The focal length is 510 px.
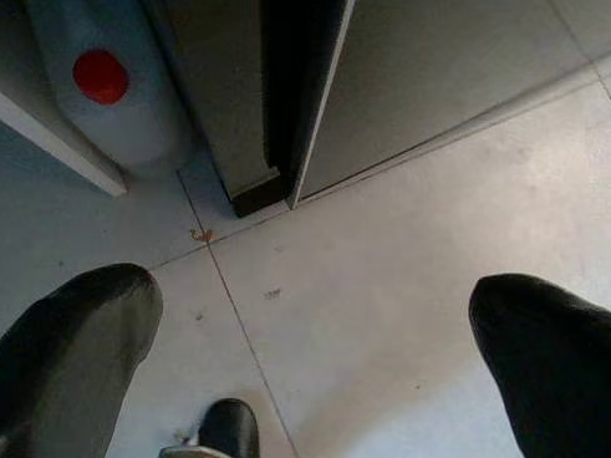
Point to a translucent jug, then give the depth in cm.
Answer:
(102, 80), 42.1 cm

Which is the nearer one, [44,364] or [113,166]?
[44,364]

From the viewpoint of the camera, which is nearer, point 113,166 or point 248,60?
point 248,60

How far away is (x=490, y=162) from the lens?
2.209 feet

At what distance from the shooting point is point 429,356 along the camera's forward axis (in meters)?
0.63

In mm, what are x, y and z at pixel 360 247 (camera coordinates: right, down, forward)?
(69, 23, 643)

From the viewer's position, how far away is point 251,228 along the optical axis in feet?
2.08

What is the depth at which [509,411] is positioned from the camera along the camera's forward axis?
0.09 metres

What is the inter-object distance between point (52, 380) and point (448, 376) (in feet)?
2.06

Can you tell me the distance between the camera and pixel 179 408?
0.60m

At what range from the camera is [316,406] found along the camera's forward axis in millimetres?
611

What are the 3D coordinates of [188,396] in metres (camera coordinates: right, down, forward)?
(-0.143, 0.204, 0.600)

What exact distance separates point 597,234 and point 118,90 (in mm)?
609

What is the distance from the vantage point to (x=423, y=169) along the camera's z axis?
66.3 centimetres

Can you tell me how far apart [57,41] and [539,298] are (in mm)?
459

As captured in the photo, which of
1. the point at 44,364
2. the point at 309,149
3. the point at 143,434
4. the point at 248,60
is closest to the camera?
the point at 44,364

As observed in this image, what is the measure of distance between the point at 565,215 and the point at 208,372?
50.0 cm

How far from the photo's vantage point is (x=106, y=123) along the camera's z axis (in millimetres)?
454
